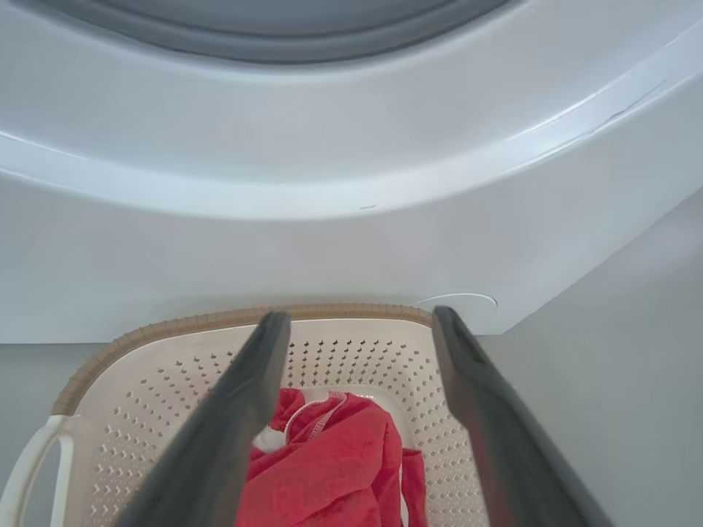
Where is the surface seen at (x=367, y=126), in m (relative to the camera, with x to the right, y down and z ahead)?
(0.009, -0.074, 0.195)

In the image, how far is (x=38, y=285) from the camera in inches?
10.12

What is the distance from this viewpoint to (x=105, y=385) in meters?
0.253

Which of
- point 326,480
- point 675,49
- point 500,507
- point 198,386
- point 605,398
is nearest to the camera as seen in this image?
point 500,507

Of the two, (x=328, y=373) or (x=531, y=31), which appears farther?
(x=328, y=373)

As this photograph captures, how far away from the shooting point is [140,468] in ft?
0.943

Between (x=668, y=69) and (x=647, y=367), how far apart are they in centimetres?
49.9

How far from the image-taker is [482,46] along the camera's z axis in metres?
0.165

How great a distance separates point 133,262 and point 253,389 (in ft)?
0.680

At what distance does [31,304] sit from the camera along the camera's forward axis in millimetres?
279

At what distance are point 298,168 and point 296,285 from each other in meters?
0.106

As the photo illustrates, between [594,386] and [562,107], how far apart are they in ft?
1.409

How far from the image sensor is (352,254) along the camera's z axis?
26.1cm

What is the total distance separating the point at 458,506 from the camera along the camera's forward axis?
0.283 meters

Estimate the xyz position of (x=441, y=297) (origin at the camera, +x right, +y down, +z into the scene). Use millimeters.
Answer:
(87, 33, 335)

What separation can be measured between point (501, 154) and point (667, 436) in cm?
50.3

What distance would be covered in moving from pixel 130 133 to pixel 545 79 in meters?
0.211

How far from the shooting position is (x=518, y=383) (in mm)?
439

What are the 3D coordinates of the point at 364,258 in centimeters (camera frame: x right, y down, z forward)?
(1.0, -0.3, 26.6)

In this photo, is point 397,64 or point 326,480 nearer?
point 397,64

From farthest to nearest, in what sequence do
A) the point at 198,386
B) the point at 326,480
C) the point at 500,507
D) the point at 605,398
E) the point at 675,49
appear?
the point at 605,398 → the point at 198,386 → the point at 326,480 → the point at 675,49 → the point at 500,507

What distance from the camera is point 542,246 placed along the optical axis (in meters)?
0.276

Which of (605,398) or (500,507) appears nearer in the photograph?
(500,507)
